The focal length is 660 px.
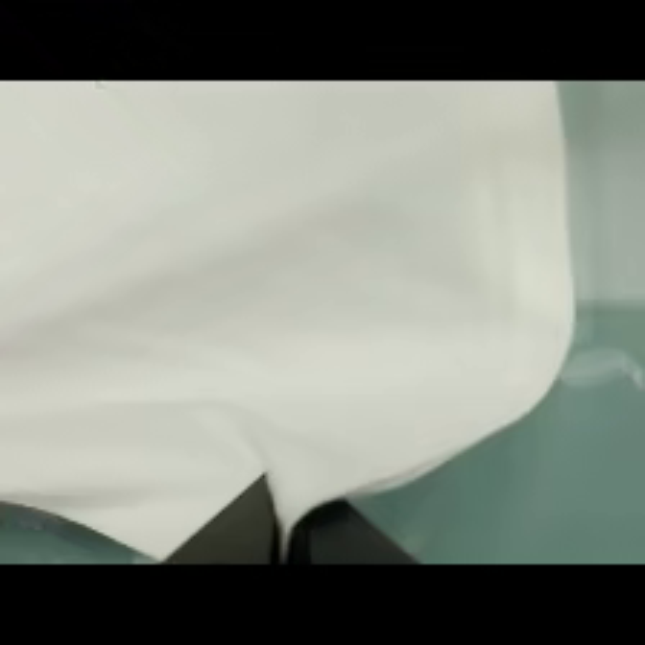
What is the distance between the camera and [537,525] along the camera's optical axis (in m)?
0.243

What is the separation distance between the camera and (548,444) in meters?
0.235

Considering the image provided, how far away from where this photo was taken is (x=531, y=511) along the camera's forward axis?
0.800 ft

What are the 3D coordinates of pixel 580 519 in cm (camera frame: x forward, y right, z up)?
(23.3, 10.6, -5.7)

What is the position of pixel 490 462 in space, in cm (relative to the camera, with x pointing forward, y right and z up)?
(25.0, 8.0, -3.9)

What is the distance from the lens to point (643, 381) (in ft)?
0.683

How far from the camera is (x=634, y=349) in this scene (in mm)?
206

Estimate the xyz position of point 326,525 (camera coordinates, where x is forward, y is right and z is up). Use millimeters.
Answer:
(150, 11, -38)

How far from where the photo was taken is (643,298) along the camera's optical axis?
196 millimetres

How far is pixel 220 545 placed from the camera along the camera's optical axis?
0.137 metres

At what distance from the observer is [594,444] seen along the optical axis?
224 mm

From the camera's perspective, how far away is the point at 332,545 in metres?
0.140
